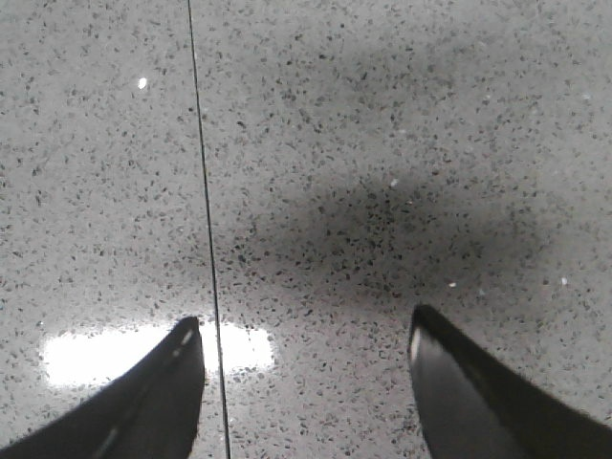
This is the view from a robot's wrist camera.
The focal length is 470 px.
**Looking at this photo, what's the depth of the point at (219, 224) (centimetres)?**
21.9cm

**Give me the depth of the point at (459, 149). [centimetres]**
22.3cm

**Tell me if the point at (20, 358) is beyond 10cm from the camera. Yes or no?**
yes

